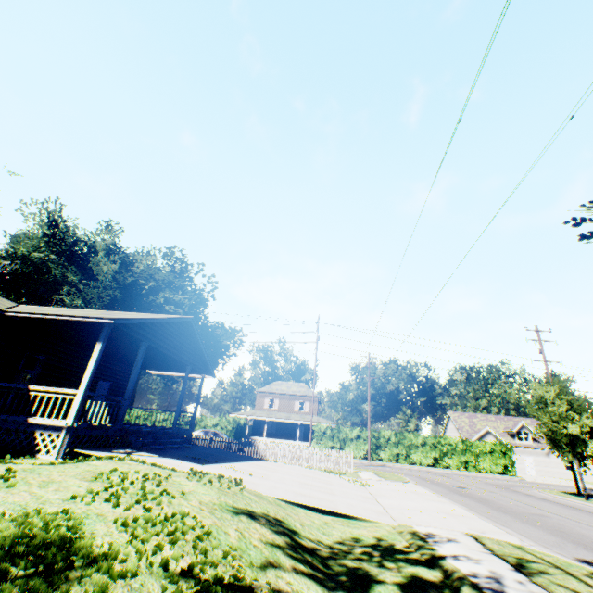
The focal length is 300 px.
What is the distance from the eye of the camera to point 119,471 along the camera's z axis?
22.3ft

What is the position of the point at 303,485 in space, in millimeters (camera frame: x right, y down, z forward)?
(261, 7130, 11156)

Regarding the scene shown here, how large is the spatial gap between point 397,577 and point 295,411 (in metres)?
45.5

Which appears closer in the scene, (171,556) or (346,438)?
(171,556)

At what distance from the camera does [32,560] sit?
2684 mm

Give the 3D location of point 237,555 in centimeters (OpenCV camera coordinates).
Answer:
(-80, 352, 403)

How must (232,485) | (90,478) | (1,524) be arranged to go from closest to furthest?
1. (1,524)
2. (90,478)
3. (232,485)

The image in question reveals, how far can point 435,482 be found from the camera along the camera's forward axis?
1952cm

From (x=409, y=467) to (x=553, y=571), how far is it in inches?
1108

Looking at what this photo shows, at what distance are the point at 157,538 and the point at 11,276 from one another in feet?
230

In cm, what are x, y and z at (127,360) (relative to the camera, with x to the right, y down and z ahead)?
(-1032, 393, 1809)

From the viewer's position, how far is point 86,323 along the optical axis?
11398 mm

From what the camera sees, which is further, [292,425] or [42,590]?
[292,425]

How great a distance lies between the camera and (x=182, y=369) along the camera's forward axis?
19000 millimetres

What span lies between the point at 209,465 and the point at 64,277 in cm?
5838

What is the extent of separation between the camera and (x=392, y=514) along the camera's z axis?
925 cm

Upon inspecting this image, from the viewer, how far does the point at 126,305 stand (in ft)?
193

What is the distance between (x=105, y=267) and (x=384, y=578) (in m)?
60.7

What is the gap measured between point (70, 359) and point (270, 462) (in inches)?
463

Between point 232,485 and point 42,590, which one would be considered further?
point 232,485

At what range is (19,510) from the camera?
142 inches

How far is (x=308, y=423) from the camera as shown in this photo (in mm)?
47281

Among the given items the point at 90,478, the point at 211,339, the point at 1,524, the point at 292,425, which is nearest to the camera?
the point at 1,524
